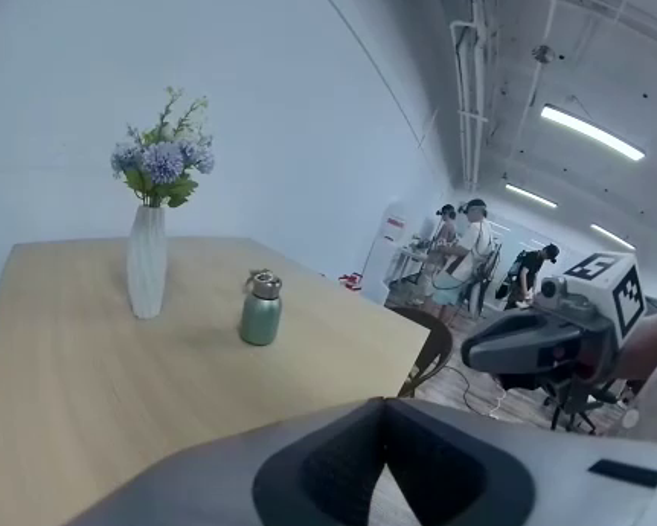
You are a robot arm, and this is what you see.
Which is the more distant of the spot at (253,389) and the spot at (560,423)?
Answer: The spot at (560,423) is the more distant one.
Need the farther of the spot at (430,165) and the spot at (301,218) from the camera.
Answer: The spot at (430,165) is more distant.
What's the spatial distance between the spot at (253,389) and the spot at (374,142)?
Answer: Around 2.16 m, point to point.
How far off is the spot at (293,90) from whoever took this picture?
Answer: I'd say 1.15 m.
whether the spot at (374,142) is farther from the viewer than the spot at (322,389)
Yes or no?
Answer: yes
Not the pixel distance, the real one: how far is the spot at (560,423) from the spot at (301,218)?
Answer: About 3.11 m, straight-line.
Based on this photo, what's the distance between the spot at (293,90) and the spot at (322,389)?
Answer: It's about 1.42 m.
